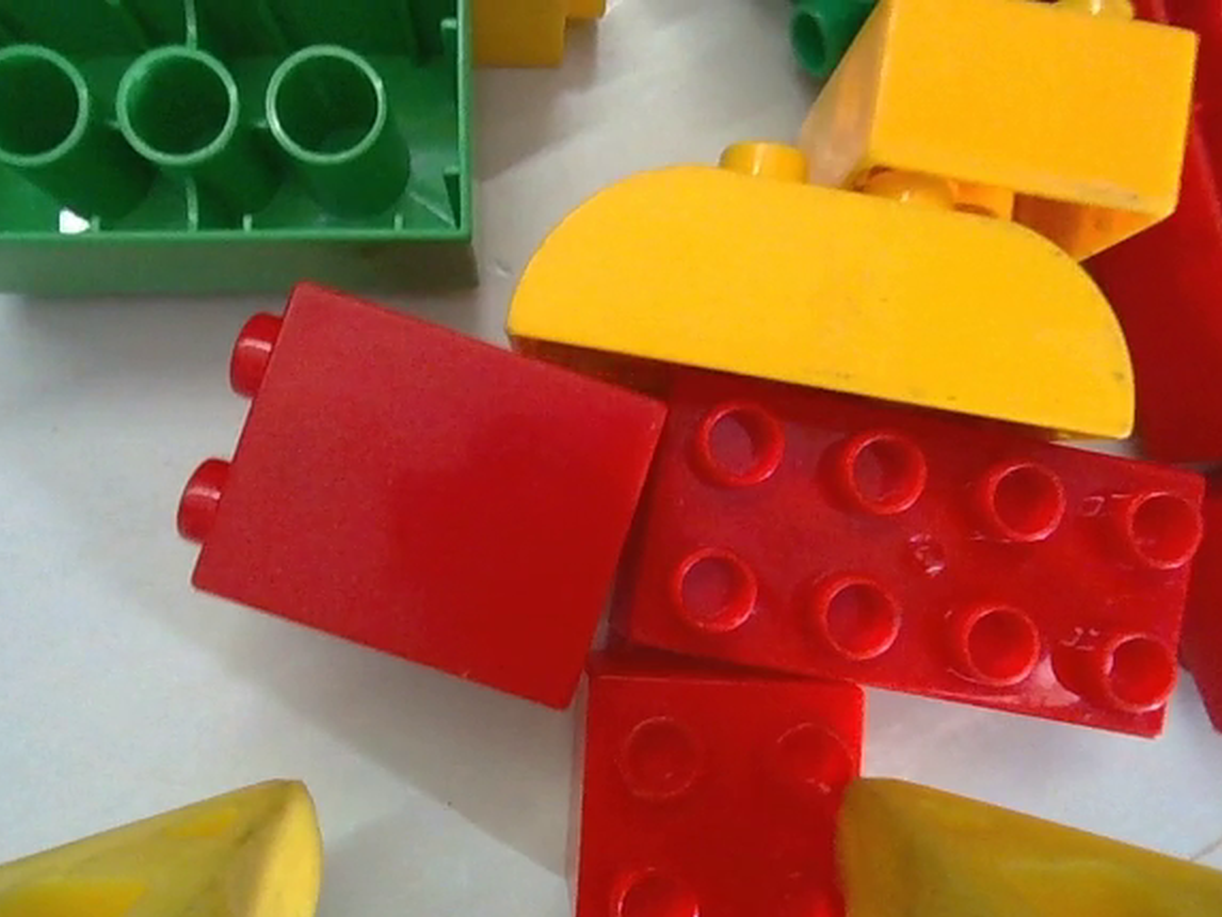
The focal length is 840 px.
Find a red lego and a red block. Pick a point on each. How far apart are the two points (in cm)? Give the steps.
Red lego: pixel (717, 773), depth ~ 9.3 cm
Red block: pixel (423, 500), depth ~ 8.1 cm
Gap across the image ~ 4.3 cm
Depth gap = 9.3 - 8.1 = 1.2 cm
Distance = sqrt(gap across the image**2 + depth gap**2) = sqrt(4.3**2 + 1.2**2) = 4.5 cm
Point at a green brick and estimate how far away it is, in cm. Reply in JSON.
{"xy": [82, 148], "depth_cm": 9.0}
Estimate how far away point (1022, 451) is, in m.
0.094
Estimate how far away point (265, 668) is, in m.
0.111
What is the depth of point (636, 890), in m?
0.091
